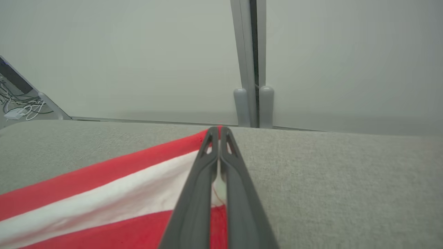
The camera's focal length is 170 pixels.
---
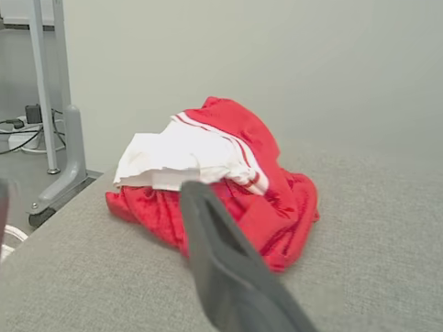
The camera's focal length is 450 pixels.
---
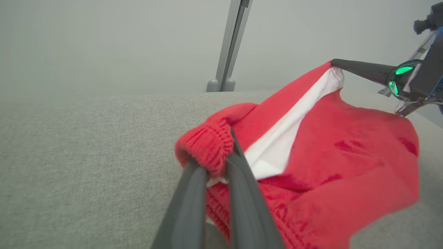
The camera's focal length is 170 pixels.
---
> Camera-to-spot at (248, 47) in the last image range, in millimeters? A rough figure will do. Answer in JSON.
{"answer_mm": 552}
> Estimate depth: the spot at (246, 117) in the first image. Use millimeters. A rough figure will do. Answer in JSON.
{"answer_mm": 529}
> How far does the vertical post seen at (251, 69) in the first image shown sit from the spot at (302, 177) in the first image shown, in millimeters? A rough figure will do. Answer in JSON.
{"answer_mm": 321}
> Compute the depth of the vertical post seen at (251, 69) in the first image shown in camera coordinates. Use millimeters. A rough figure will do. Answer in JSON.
{"answer_mm": 418}
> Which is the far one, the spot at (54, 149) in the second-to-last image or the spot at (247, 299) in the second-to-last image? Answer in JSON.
{"answer": "spot at (54, 149) in the second-to-last image"}
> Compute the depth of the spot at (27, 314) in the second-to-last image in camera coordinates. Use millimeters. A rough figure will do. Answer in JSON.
{"answer_mm": 271}
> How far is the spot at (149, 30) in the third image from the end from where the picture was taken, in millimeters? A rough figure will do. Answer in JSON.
{"answer_mm": 391}
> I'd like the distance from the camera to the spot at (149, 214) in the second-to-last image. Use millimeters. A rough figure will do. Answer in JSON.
{"answer_mm": 347}
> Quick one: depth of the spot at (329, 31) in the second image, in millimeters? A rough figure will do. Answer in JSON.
{"answer_mm": 769}
